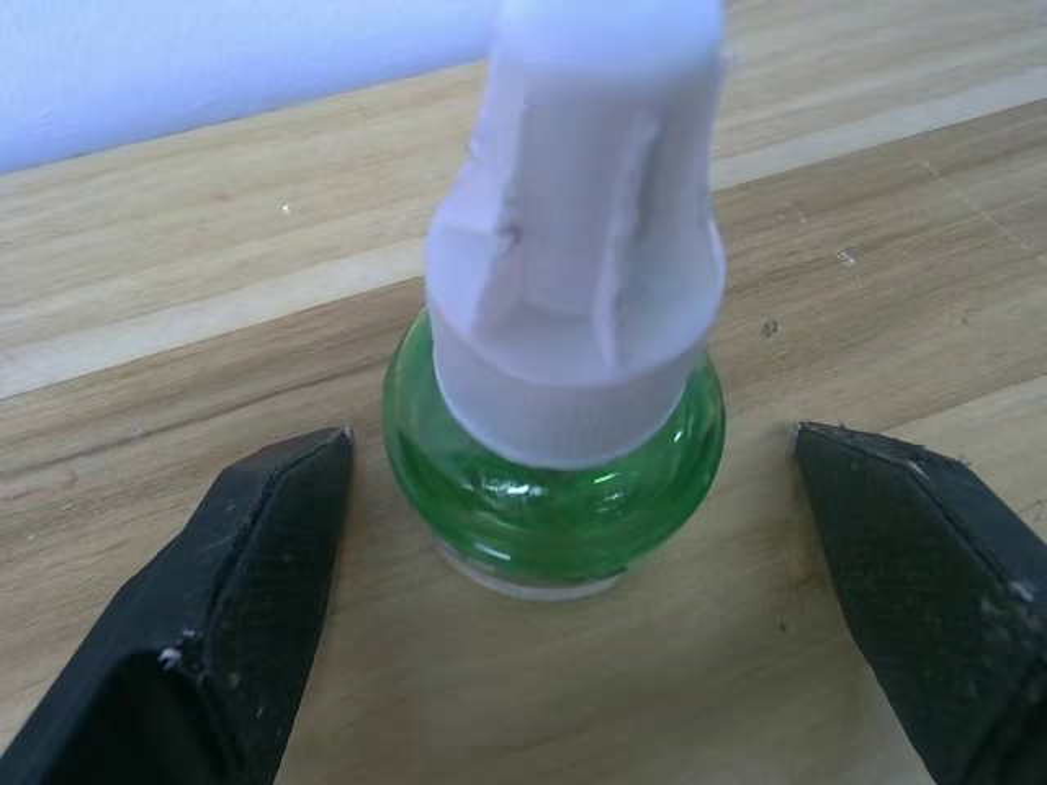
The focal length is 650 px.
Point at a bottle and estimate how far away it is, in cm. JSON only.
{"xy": [553, 399], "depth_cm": 5.9}
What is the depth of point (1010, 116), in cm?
14.5
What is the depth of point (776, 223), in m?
0.13
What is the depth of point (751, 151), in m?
0.14
